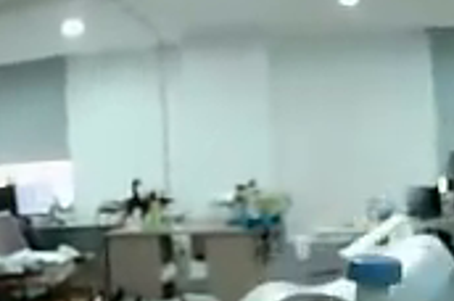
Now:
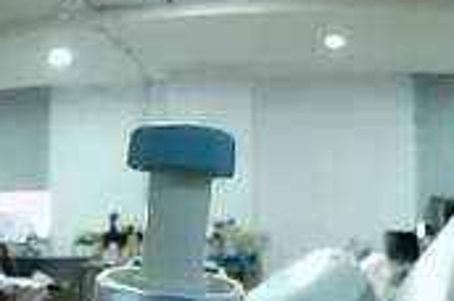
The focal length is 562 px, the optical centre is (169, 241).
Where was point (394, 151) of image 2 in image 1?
[413, 106]
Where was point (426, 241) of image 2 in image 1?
[451, 198]
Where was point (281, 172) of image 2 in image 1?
[300, 132]
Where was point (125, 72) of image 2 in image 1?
[139, 39]
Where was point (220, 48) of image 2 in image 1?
[233, 11]
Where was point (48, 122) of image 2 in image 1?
[65, 92]
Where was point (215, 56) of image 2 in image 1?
[228, 19]
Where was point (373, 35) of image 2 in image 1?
out of view
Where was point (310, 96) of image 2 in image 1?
[326, 54]
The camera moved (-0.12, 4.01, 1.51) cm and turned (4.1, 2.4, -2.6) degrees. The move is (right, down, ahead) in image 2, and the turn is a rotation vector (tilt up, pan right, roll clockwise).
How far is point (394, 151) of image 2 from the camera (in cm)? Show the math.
Match in image 1: (413, 106)
Lens distortion: too large to triangulate
Depth ≈ 502.4 cm
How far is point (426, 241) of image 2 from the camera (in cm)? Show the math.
Match in image 1: (451, 198)
Lens distortion: too large to triangulate
Depth ≈ 489.0 cm
